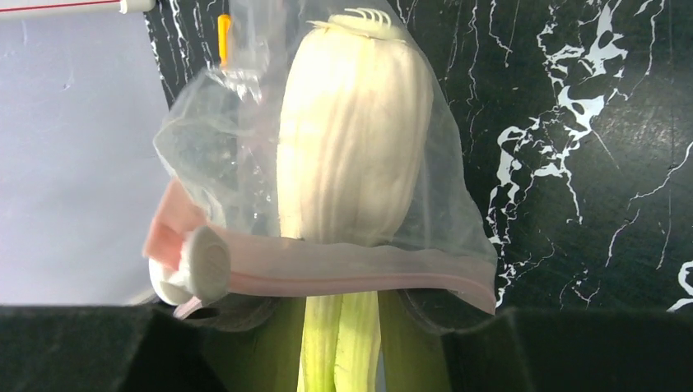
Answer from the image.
0.07 m — is the celery-like stalk located at [351, 147] closer than that to the camera? Reply YES or NO. NO
What's the straight distance from the spot at [601, 236] over to the celery-like stalk located at [351, 147]? 0.244 m
What's the camera depth reading for the spot at [61, 73]? 0.527 m
Camera distance of the spot at [641, 54]? 0.206 m
Would you say the spot at [601, 236] is behind the spot at [527, 254], depth-wise, from the camera's view? Reply YES or NO. NO
Say the depth of the spot at [510, 108]. 0.266 m
